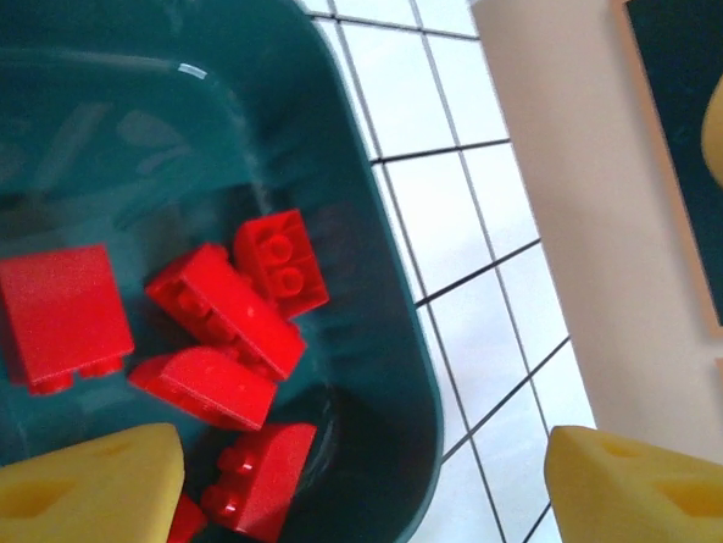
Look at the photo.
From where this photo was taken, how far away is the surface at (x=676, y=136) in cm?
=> approximately 42.9 centimeters
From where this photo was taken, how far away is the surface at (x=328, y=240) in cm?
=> approximately 23.8 centimeters
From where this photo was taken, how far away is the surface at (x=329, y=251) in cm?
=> approximately 23.9 centimeters
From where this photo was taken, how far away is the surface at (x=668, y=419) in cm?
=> approximately 48.8 centimeters
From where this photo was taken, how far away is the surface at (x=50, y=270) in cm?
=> approximately 15.0 centimeters
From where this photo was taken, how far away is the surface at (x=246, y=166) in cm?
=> approximately 24.7 centimeters
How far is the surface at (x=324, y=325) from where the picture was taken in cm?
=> approximately 25.1 centimeters
